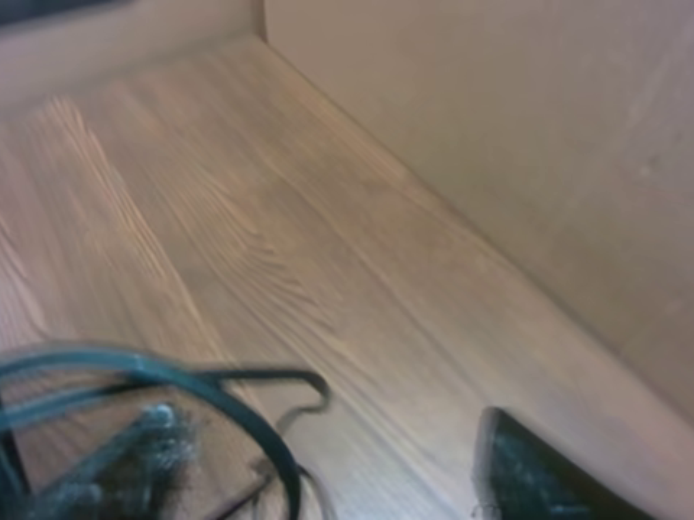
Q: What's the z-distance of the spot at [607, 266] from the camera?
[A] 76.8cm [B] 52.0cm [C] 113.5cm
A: B
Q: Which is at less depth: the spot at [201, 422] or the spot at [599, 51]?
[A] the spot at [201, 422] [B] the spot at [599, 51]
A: B
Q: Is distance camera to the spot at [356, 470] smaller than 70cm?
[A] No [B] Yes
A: B
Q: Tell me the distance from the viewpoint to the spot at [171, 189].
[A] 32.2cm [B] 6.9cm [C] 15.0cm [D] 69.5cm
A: D
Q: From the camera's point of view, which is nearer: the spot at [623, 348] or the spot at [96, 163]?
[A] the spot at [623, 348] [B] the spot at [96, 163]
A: A
